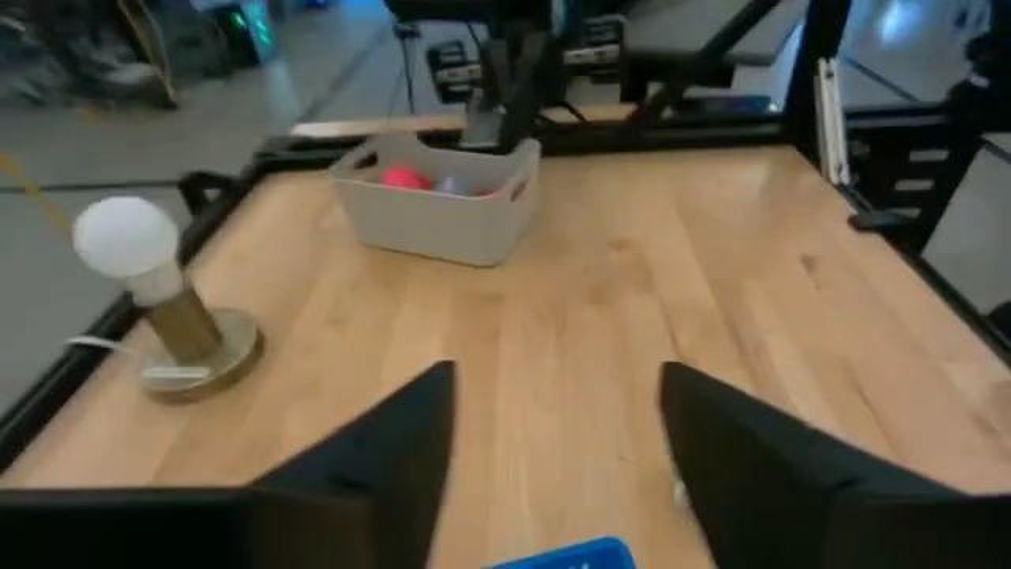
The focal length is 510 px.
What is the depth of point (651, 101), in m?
0.69
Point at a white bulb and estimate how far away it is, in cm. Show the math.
Position in the image: (124, 229)
Edges: (112, 277), (162, 211)
Span in pixels = √((162 − 112)² + (277 − 211)²) = 83 px
True span ≈ 5.5 cm
Depth = focal length × true span ÷ span in pixels = 510 × 5.5 ÷ 83 = 33.8 cm
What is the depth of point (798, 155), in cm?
66.0
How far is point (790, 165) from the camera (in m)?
0.64
